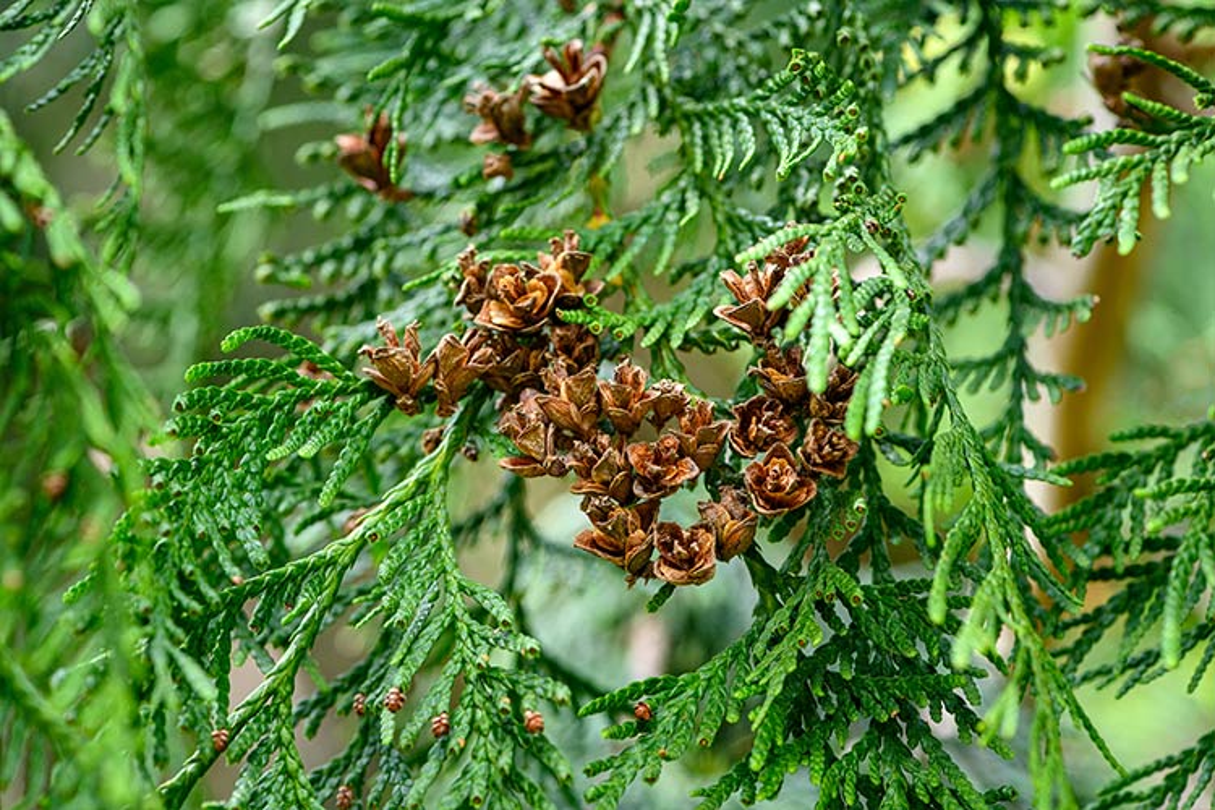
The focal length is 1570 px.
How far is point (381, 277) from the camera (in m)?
0.22
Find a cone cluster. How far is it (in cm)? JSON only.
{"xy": [629, 412], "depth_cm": 17.1}
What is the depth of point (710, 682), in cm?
16.9
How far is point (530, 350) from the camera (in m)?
0.18
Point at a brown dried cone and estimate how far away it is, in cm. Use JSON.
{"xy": [399, 365], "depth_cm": 17.5}
